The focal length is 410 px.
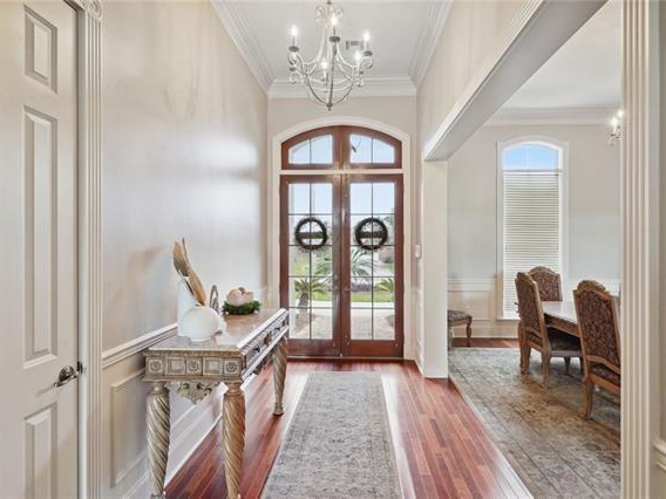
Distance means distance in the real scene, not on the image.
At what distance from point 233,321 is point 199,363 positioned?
0.77m

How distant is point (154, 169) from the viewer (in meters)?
2.40

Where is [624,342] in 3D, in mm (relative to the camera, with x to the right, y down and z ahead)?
(819, 262, 1137)

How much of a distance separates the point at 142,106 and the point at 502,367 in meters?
4.48

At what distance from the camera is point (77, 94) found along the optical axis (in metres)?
1.79

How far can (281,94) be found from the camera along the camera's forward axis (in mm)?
5204

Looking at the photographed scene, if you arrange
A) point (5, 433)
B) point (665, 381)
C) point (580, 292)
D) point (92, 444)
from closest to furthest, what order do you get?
point (665, 381), point (5, 433), point (92, 444), point (580, 292)

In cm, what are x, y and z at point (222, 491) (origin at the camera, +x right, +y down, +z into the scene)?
(-63, 139, 238)

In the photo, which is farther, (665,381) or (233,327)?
(233,327)

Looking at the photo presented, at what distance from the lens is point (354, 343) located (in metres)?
5.22

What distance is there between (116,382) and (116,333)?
240mm

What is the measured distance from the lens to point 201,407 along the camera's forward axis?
299cm

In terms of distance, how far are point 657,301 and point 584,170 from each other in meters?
5.98

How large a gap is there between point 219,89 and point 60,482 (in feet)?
9.58

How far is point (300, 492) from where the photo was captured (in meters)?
2.34

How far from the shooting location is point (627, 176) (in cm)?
110

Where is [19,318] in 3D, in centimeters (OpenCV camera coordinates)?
(-111, 24, 149)

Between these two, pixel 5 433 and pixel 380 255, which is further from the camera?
pixel 380 255

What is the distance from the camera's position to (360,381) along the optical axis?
14.2 feet

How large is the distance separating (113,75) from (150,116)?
39cm

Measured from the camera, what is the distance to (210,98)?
129 inches

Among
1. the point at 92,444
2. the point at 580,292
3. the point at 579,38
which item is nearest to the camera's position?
the point at 92,444

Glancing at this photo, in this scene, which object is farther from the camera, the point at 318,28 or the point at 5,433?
the point at 318,28
